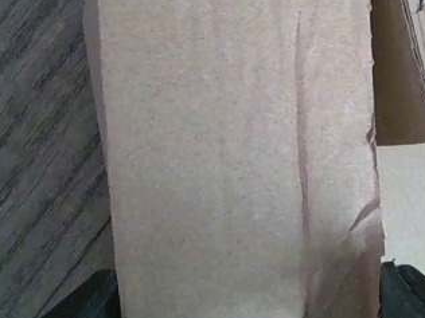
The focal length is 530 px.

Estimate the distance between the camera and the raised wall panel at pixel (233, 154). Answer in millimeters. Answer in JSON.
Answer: {"result_mm": 85}
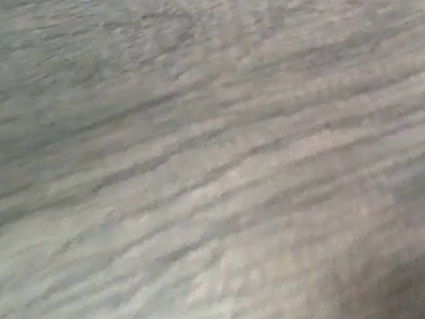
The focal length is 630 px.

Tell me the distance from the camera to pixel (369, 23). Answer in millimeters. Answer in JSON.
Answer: {"result_mm": 236}
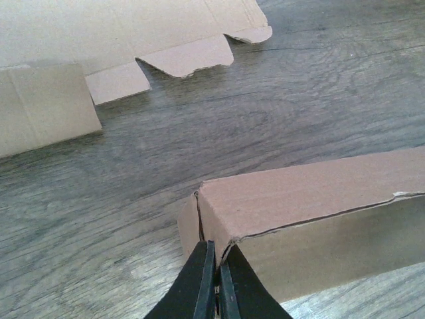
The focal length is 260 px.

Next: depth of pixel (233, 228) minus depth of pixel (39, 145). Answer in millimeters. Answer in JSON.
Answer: {"result_mm": -98}
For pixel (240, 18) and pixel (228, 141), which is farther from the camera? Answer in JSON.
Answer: {"result": "pixel (240, 18)"}
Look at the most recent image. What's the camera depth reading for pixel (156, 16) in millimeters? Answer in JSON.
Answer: {"result_mm": 244}
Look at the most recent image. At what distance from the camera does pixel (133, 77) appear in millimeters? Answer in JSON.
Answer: {"result_mm": 214}
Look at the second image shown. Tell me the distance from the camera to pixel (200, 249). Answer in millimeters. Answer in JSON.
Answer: {"result_mm": 209}
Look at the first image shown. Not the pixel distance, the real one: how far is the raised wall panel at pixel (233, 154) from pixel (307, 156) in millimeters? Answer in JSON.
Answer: {"result_mm": 13}
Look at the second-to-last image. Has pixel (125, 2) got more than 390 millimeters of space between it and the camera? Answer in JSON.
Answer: {"result": false}
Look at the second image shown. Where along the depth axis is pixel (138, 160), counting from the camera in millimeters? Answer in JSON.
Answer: {"result_mm": 210}
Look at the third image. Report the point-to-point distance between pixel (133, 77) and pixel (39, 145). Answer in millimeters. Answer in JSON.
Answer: {"result_mm": 87}
